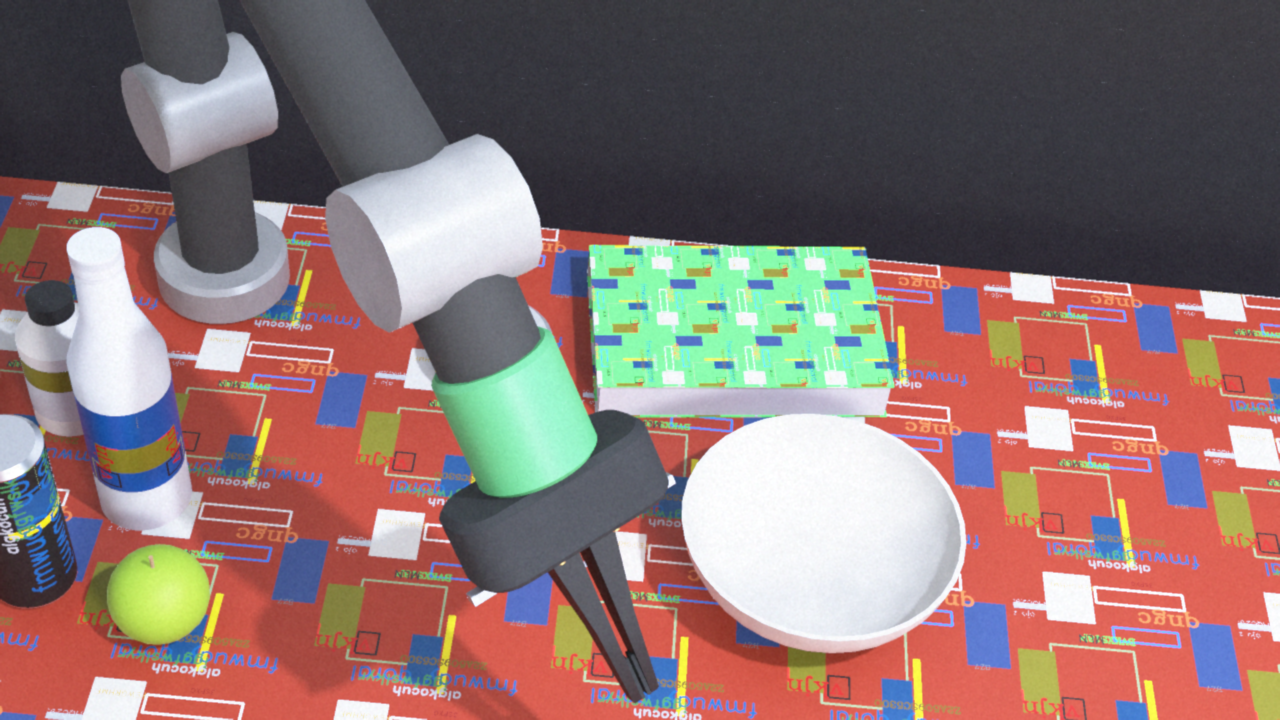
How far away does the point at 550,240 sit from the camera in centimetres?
140.7

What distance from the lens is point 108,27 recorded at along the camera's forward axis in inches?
60.76

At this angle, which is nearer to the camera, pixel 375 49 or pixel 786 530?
pixel 375 49

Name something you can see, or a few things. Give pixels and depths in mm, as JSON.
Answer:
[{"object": "bowl", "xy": [822, 532], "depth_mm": 1223}, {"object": "bottle", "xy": [124, 392], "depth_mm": 1093}]

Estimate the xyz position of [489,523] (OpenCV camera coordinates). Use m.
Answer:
(-0.075, 0.082, 0.898)

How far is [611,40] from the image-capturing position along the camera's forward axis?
4.982 ft

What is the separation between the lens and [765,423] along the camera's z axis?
1.211m

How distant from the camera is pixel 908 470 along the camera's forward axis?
1209 millimetres

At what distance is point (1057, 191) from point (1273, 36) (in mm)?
229

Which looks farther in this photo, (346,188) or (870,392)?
(870,392)

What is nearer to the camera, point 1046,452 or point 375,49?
point 375,49

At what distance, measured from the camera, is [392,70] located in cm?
89.7

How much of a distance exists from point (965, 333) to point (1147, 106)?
0.315m

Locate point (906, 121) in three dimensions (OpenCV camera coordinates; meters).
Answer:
(0.231, -0.207, 1.561)

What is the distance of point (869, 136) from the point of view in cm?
157.5

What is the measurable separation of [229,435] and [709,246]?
0.383 m

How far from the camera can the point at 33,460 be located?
3.472ft

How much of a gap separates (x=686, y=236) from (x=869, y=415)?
422mm
